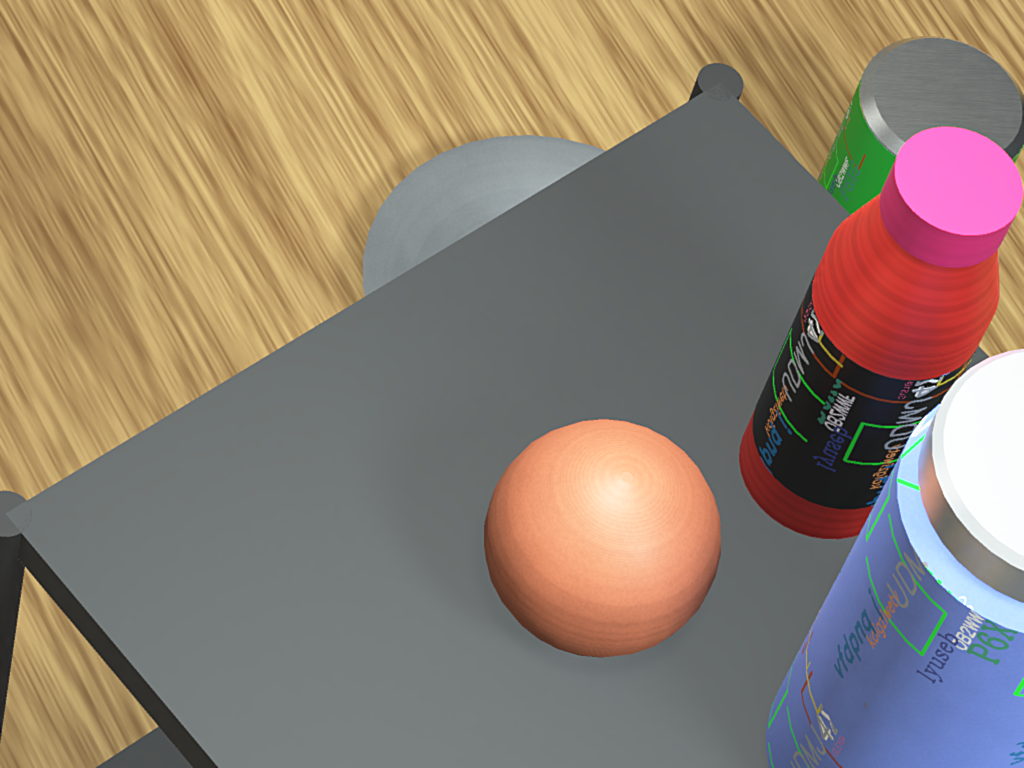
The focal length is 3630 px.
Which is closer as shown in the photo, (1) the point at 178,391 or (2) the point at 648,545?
(2) the point at 648,545

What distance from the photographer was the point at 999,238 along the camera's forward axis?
32.29 inches

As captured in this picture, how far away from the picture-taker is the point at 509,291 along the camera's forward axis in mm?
936

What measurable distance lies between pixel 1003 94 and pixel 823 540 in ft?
1.608

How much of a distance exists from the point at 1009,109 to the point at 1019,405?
24.08 inches

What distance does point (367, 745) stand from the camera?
858 mm

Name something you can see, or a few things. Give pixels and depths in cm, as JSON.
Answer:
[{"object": "ball", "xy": [602, 538], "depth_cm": 83.8}]

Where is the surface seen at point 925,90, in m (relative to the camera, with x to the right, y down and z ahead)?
(0.155, -0.110, 1.361)

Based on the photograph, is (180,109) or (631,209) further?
(180,109)

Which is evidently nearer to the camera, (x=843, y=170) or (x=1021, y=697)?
(x=1021, y=697)

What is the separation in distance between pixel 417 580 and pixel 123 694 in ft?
1.435

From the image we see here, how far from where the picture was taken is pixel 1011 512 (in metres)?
0.751

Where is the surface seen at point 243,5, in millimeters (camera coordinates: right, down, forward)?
(-110, -154, 1479)

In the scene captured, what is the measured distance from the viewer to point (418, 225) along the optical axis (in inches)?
55.91

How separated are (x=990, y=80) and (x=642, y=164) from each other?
43.3cm

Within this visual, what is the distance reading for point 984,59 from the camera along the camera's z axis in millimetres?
1374

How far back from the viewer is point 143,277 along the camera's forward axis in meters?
1.399

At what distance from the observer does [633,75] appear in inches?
58.93
